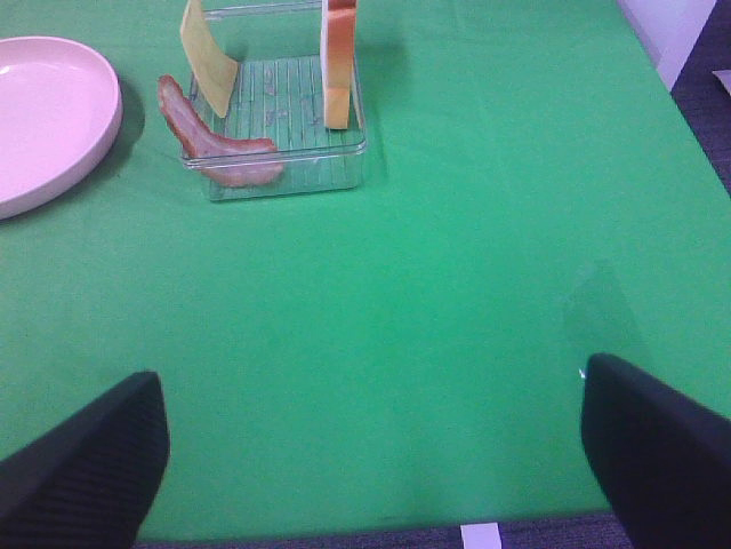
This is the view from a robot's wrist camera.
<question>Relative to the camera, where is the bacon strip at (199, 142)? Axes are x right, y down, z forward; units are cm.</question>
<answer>[-12.1, -8.1, 41.8]</answer>
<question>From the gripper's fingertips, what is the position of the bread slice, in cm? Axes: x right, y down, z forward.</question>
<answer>[-2.5, -17.9, 30.1]</answer>
